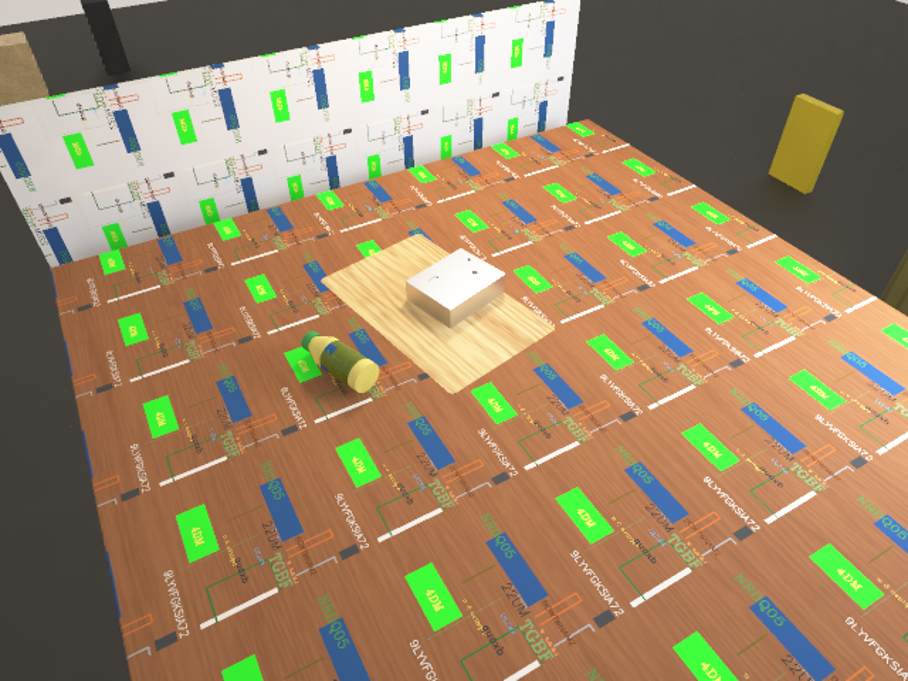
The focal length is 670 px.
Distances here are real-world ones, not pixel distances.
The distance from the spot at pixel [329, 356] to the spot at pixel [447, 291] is 8.7 inches.
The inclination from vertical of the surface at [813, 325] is 90 degrees.
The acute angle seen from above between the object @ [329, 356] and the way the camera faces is 50 degrees.
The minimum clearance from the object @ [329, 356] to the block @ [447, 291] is 5.8 inches.
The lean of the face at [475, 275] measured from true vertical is 90 degrees.
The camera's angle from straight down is 47 degrees.
